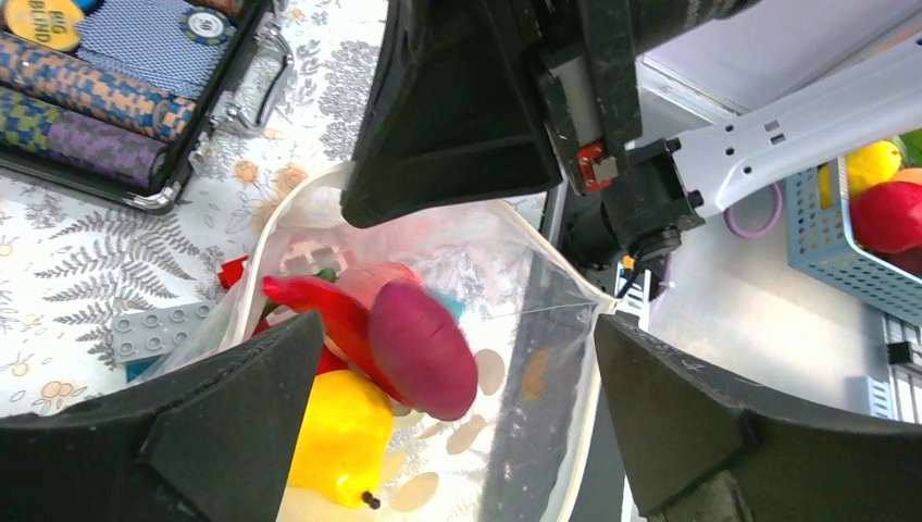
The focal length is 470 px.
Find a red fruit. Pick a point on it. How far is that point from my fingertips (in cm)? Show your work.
Where the fingertips would meet: pixel (456, 325), depth ≈ 14.9 cm
Red fruit: pixel (888, 203), depth ≈ 51.3 cm
Forward = object depth − fingertip depth = 51.3 − 14.9 = 36.4 cm
Right of the fingertips ≈ 47.4 cm
Down from the fingertips ≈ -8.8 cm
Straight-line distance = √(forward² + right² + down²) = √(36.4² + 47.4² + (-8.8)²) = 60.4 cm
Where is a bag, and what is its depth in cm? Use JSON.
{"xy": [507, 454], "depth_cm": 40.7}
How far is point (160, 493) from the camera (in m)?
0.071
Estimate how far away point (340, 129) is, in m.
0.451
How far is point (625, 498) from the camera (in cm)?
42.4
